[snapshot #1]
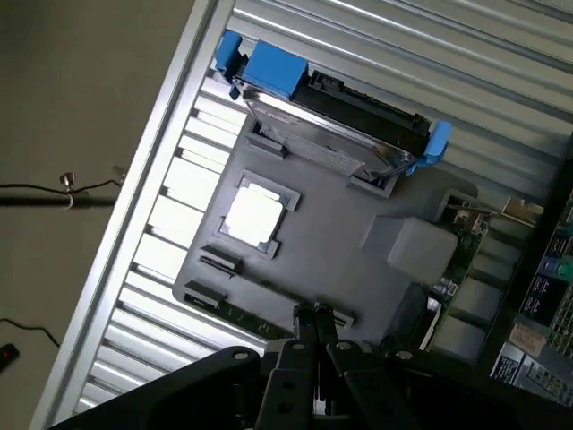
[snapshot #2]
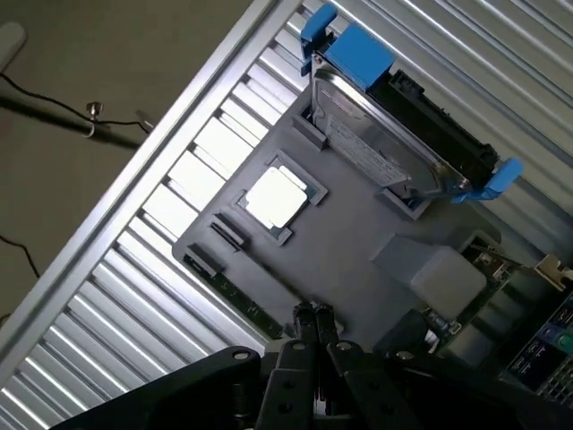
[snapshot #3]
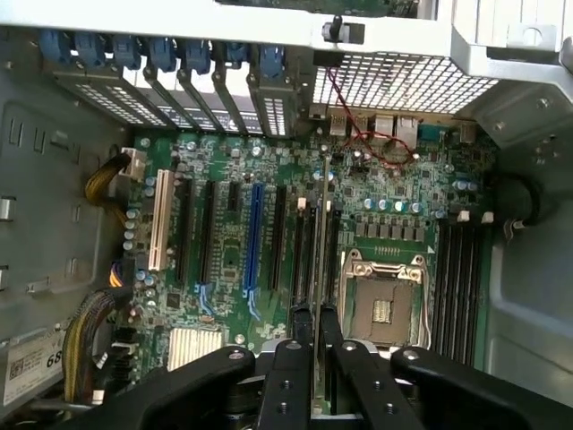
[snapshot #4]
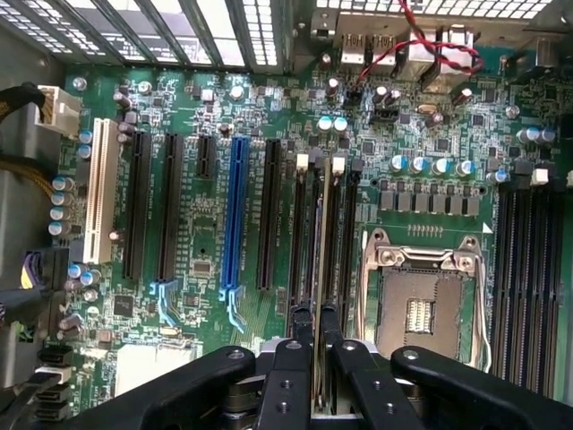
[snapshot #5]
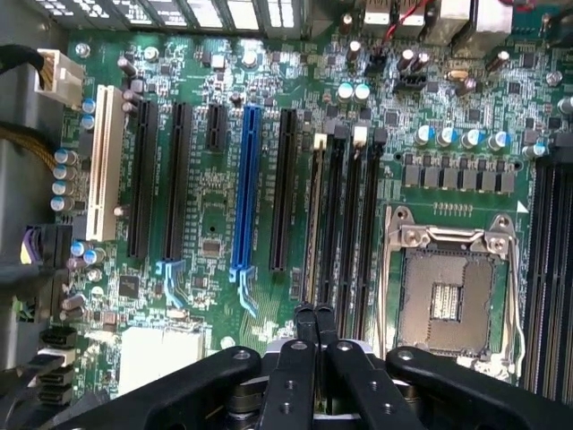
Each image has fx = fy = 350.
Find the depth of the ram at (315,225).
198 millimetres
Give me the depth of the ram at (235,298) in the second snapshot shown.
299 millimetres
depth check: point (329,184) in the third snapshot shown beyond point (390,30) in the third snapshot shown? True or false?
True
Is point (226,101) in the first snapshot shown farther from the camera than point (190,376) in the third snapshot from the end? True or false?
True
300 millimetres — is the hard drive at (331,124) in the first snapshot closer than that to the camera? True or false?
True
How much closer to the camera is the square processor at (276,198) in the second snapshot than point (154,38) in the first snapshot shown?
845 millimetres
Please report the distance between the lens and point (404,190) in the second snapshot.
241 millimetres
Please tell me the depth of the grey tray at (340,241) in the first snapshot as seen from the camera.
315 millimetres
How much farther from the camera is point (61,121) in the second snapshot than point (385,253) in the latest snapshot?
246 millimetres
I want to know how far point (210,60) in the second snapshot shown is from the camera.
322 millimetres
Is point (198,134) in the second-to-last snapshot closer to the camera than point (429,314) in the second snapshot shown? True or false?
True
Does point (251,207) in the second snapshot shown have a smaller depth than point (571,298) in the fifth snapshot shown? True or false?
False
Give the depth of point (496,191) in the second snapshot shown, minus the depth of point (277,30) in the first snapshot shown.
-179 millimetres
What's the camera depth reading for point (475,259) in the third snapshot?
300 millimetres
